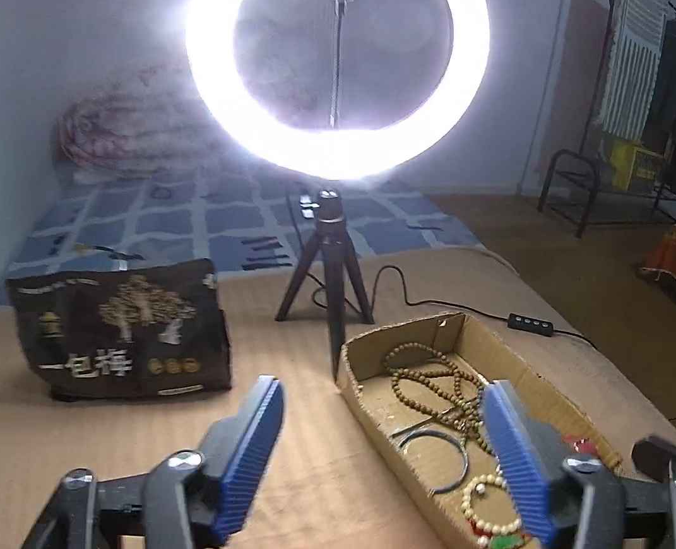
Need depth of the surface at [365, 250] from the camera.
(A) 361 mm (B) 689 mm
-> B
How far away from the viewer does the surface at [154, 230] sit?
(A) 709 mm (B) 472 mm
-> A
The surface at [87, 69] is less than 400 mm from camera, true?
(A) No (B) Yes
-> A
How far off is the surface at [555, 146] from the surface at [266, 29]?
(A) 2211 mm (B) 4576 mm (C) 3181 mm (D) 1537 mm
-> A
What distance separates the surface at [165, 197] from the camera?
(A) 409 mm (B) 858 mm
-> B
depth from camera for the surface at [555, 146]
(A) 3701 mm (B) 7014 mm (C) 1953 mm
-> C
